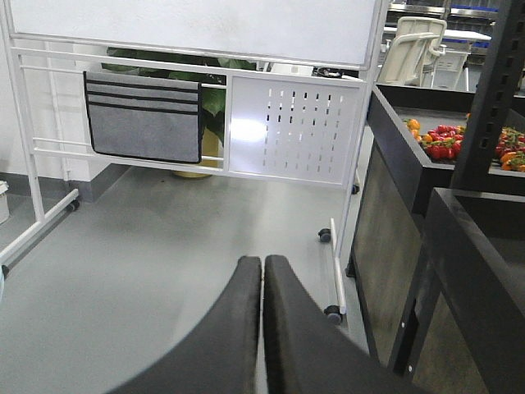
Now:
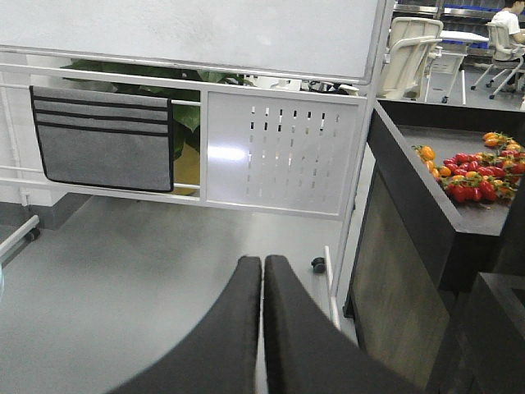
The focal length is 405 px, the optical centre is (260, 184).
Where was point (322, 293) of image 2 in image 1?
[328, 258]
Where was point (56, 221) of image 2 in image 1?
[93, 194]
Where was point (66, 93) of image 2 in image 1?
[113, 77]
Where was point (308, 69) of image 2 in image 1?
[316, 57]
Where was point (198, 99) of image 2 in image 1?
[224, 83]
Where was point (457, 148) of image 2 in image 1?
[441, 123]
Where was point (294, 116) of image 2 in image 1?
[305, 98]
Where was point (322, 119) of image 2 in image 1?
[329, 100]
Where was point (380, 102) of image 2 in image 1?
[378, 86]
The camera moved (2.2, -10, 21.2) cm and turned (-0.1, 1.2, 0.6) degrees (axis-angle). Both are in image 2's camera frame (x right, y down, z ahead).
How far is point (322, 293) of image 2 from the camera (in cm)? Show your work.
Same point in image 1: (328, 258)
Lens distortion: small
Corrected for the turn = (328, 258) rotated by (0.1, -1.2, -0.6) degrees = (320, 256)
Disparity in y = 256 - 293 = -37 px
Pixels from centre = 256 - 184 = 72 px
Depth = (focal length * move down - pixels from centre * move ahead) / disparity = (405 * (-10) - 72 * 21.2) / (-37) = (-4050 - 1526.4) / (-37) = -5576.4 / (-37) = 150.7 cm
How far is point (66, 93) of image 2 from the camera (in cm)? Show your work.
Same point in image 1: (113, 77)
Lens distortion: small
Corrected for the turn = (113, 77) rotated by (0.1, -1.2, -0.6) degrees = (102, 77)
Disparity in x = 102 - 66 = 36 px
Pixels from centre = 102 - 260 = -158 px
Depth = (focal length * move right - pixels from centre * move ahead) / disparity = (405 * 2.2 - (-158) * 21.2) / 36 = (891 - (-3349.6)) / 36 = 4240.6 / 36 = 117.8 cm
